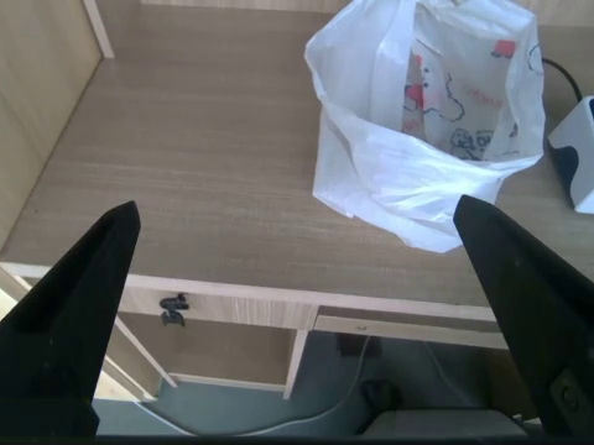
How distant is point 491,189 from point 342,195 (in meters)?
0.13

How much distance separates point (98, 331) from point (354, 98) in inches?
16.82

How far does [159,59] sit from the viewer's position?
1.779 feet

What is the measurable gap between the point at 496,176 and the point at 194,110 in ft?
1.09

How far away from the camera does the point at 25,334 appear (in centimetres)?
7.5

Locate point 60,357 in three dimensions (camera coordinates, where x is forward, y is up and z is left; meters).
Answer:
(0.079, -0.028, 0.048)

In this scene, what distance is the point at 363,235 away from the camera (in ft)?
1.35

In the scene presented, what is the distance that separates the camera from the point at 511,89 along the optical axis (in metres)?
0.45

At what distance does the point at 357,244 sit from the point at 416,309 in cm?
8.0

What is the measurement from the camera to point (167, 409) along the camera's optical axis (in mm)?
928

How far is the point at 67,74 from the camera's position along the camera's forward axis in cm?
45.7

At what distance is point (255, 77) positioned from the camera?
53.6 cm

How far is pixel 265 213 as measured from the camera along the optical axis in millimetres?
415

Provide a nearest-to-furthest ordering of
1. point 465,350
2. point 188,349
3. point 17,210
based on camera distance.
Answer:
point 17,210 < point 188,349 < point 465,350

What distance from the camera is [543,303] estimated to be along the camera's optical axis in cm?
9.3

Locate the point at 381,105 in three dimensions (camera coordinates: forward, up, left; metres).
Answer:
(0.483, 0.132, -0.095)

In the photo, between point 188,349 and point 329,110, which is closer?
point 329,110

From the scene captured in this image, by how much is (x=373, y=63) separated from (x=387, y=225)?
232 millimetres

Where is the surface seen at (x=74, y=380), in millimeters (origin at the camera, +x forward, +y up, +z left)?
(85, -35, 49)

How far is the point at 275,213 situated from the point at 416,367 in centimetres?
77.9

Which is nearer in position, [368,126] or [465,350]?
[368,126]

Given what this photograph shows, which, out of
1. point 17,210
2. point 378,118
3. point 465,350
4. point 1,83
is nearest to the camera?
point 1,83

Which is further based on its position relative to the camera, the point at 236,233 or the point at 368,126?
the point at 236,233
